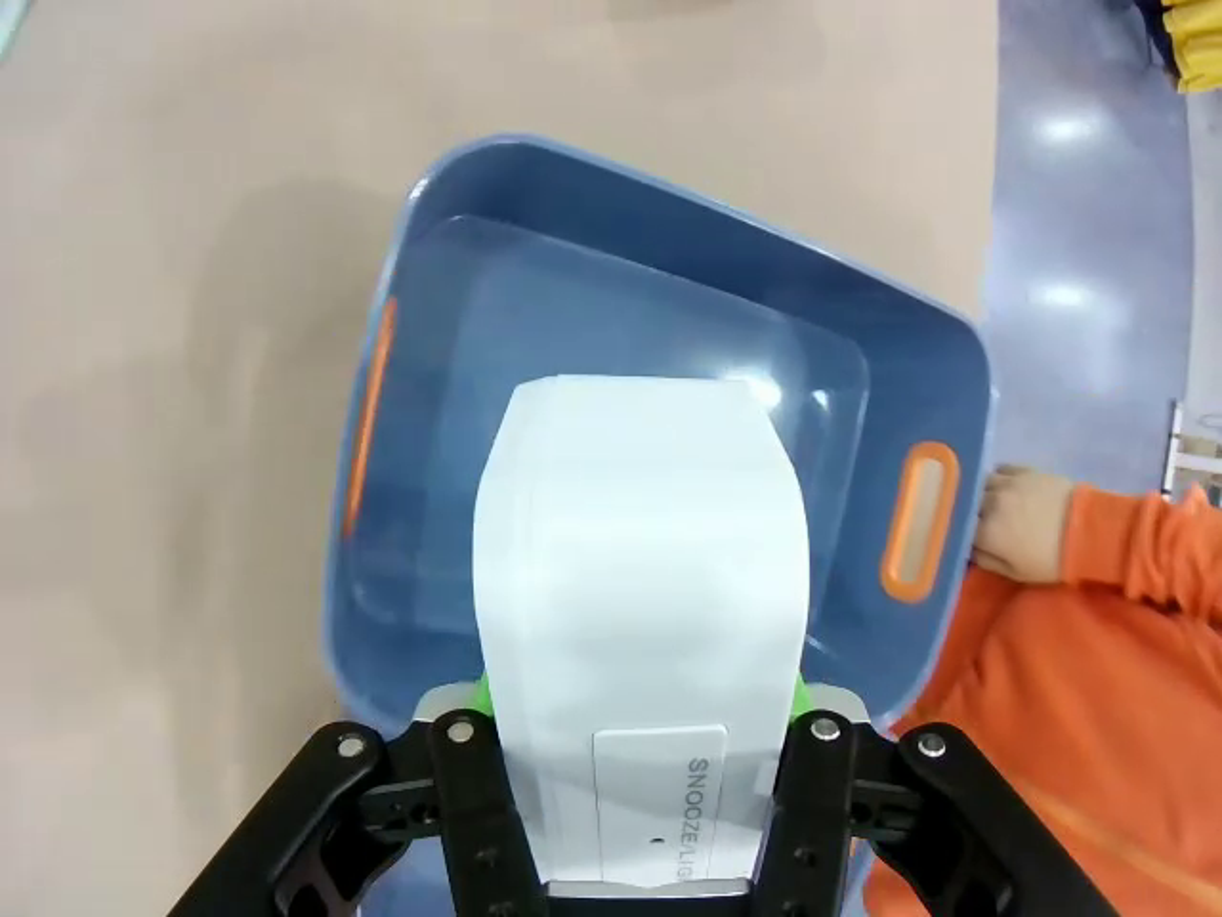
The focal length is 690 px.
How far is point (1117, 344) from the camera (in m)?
1.931
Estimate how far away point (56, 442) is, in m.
0.235
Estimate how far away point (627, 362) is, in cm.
32.4
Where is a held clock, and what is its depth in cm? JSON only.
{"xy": [640, 575], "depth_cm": 8.7}
